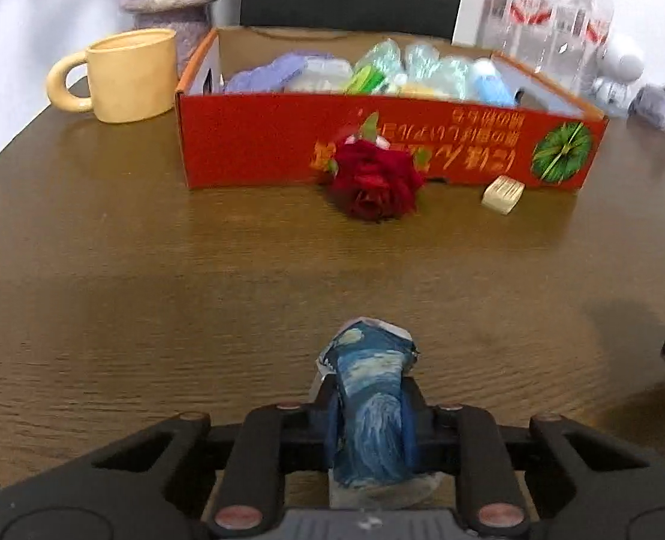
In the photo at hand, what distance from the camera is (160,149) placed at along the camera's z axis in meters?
0.343

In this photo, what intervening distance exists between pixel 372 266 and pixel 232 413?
0.378ft

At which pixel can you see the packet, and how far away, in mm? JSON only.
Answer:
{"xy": [373, 400], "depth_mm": 126}

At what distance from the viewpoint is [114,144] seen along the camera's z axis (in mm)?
350

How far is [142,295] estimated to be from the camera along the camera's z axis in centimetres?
21.7

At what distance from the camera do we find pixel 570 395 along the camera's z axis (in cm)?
18.4

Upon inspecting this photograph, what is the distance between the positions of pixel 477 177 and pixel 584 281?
11.6 cm

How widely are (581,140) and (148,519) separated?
36.8 cm

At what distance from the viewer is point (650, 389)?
0.187 m

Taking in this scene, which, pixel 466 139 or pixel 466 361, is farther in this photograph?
pixel 466 139

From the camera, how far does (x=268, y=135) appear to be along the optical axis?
0.901 ft

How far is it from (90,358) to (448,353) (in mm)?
168

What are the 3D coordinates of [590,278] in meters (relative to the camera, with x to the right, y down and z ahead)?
(0.165, 0.005, 0.255)

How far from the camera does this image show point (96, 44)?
1.214ft

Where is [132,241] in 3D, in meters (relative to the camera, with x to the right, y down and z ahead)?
(-0.120, -0.017, 0.250)

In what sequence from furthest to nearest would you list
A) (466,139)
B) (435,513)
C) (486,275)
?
(466,139), (486,275), (435,513)

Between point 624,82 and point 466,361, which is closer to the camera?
point 466,361

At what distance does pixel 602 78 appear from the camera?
0.592 metres
